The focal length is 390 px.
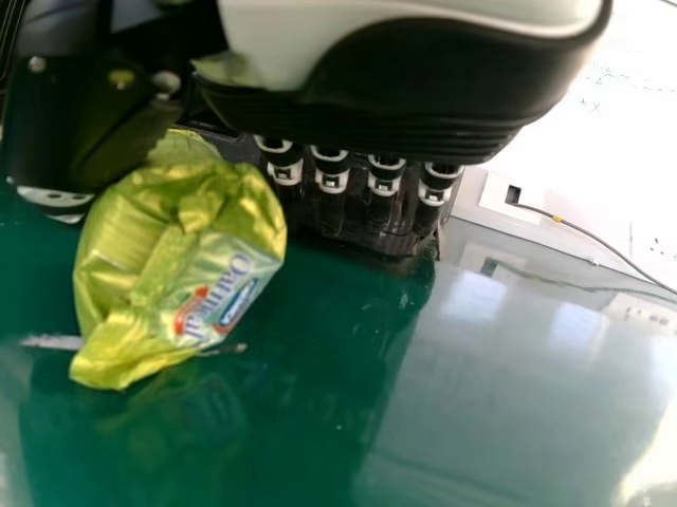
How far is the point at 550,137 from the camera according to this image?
64.8 cm

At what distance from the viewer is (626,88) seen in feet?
1.83

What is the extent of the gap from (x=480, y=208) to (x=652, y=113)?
1.230ft

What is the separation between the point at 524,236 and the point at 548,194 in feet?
0.31

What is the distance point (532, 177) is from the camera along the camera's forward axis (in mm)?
667

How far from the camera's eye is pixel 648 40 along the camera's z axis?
0.51 metres

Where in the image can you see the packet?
(174, 265)

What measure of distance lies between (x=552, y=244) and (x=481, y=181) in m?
0.17

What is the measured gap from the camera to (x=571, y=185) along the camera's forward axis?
636 mm

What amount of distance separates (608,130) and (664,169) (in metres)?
0.13

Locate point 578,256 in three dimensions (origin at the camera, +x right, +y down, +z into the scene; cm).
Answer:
(38.8, 4.8, 59.9)

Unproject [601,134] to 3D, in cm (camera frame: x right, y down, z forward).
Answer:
(45.1, -17.1, 60.2)

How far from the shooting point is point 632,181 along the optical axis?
58.4 centimetres

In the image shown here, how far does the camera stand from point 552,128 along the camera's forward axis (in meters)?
0.64

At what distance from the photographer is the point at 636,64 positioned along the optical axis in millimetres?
538
